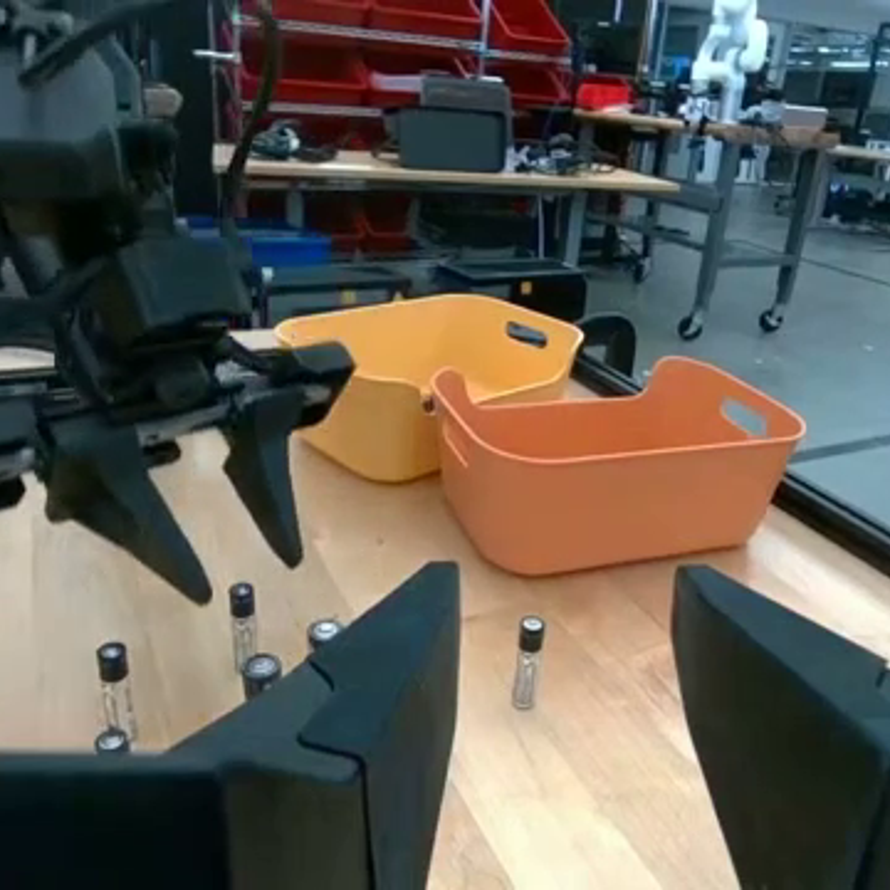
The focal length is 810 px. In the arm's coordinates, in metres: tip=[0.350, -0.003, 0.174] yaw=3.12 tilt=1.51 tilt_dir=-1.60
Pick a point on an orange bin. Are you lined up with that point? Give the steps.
Orange bin: pixel (601, 480)
Where the gripper would land if it went straight down: below the picture
Gap right in the picture: about 0.047 m
Gap up in the picture: about 0.286 m
Picture right, in the arm's axes = (cos(yaw), sin(yaw)) = (cos(3.12), sin(3.12)) = (-1.000, 0.022)
Picture up, in the arm's axes = (-sin(yaw), cos(yaw)) = (-0.022, -1.000)
Move = gap right * picture right + gap up * picture up = 0.047 * (-1.000, 0.022) + 0.286 * (-0.022, -1.000) = (-0.053, -0.285) m
New position = tip + move = (0.350, -0.003) + (-0.053, -0.285) = (0.297, -0.288) m
Length of the move = sqrt((-0.053)^2 + (-0.285)^2) = 0.290 m
Lined up (within 0.02 m)? 0.290 >= 0.02, so no
